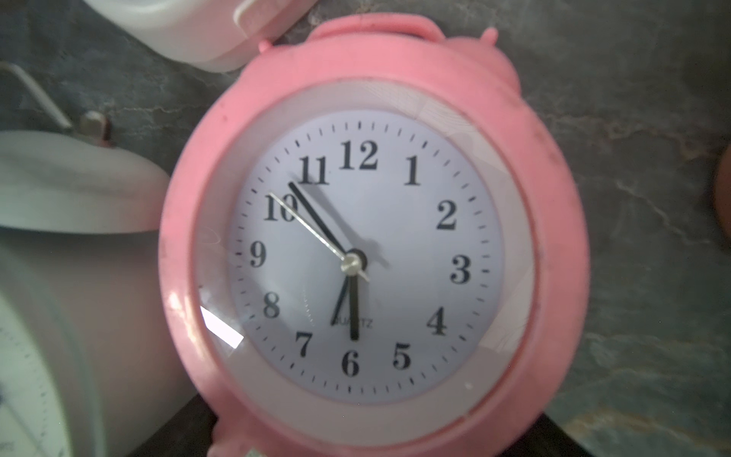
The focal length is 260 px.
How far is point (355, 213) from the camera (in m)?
0.071
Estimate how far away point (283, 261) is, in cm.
7.2
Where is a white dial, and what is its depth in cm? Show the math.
Position in the image: (394, 192)
Endpoints: (235, 258), (503, 255)
Size in pixels = √((503 - 235)² + (258 - 255)²) = 268 px
Actual size ≈ 7.1 cm
Distance from the camera = focal length · actual size / size in pixels = 260 · 7.1 / 268 = 6.9 cm
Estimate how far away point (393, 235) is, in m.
0.069
